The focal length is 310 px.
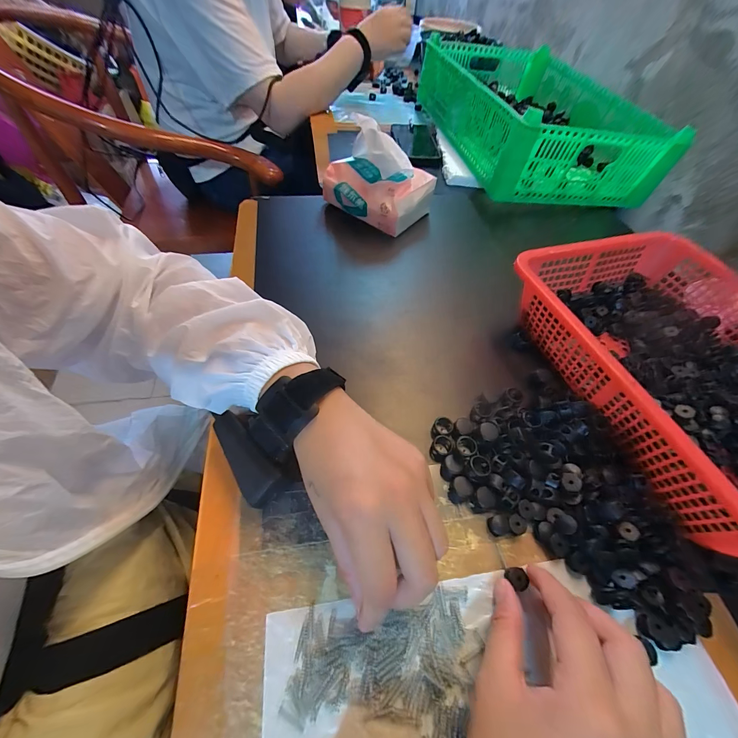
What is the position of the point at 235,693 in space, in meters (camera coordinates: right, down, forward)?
(-0.075, 0.181, 0.176)

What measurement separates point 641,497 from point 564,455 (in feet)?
0.179

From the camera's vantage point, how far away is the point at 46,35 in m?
1.127

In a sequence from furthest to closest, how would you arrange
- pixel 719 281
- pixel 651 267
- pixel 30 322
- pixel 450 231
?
pixel 450 231 > pixel 651 267 > pixel 719 281 > pixel 30 322

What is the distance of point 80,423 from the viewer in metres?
0.231

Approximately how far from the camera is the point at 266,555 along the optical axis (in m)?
0.214

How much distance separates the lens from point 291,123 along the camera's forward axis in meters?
0.678

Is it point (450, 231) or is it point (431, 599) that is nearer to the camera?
point (431, 599)

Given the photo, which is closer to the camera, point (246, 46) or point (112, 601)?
point (112, 601)

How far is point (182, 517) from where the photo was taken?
0.383m

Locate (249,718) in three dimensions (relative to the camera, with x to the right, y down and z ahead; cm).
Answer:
(-6.5, 19.0, 17.1)

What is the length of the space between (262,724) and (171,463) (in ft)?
0.848

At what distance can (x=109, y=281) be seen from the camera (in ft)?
0.800

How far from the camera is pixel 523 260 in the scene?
31.0 cm

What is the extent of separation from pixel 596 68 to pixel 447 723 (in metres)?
1.055

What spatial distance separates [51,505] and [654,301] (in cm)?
57.7

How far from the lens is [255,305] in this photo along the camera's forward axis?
26.1 centimetres

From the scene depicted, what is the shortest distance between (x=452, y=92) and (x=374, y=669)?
82.0 centimetres

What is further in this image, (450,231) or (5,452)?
(450,231)

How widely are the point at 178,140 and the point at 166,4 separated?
19.9 centimetres

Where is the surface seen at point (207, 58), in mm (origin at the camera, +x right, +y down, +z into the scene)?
(-301, -577, 585)

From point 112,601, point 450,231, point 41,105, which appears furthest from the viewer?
point 41,105

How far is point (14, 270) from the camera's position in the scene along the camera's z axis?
197 mm
